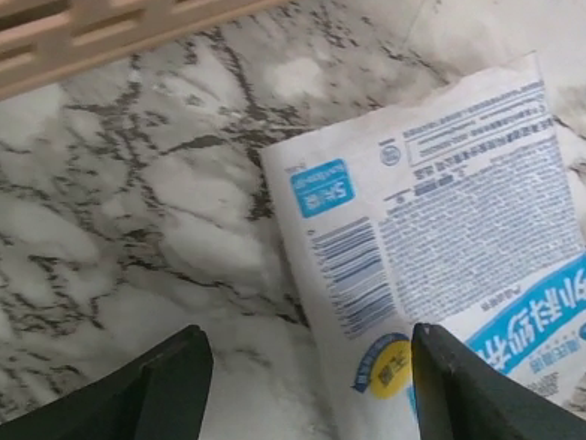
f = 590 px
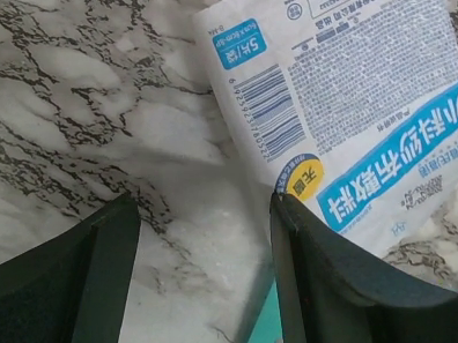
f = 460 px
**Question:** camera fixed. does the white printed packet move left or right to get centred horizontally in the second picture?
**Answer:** left

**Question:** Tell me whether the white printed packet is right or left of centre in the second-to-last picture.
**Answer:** right

